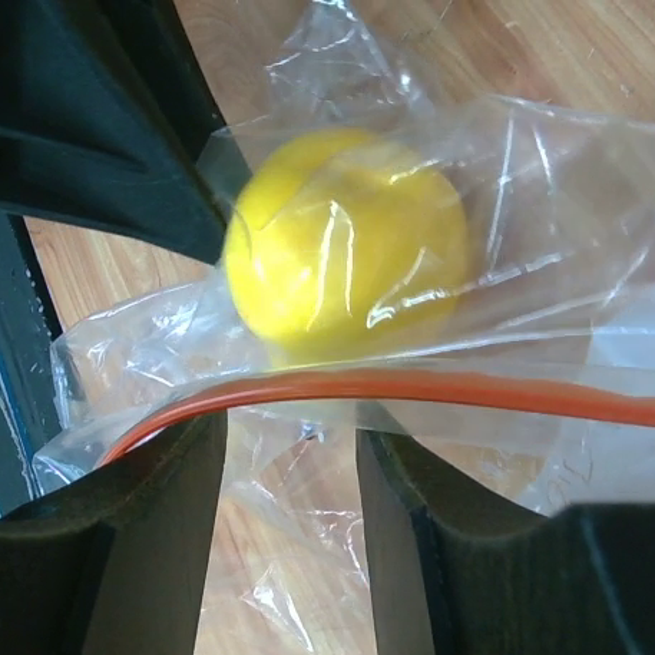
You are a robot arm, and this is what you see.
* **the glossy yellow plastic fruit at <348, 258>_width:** 7 centimeters.
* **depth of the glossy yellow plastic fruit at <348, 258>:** 14 centimeters.
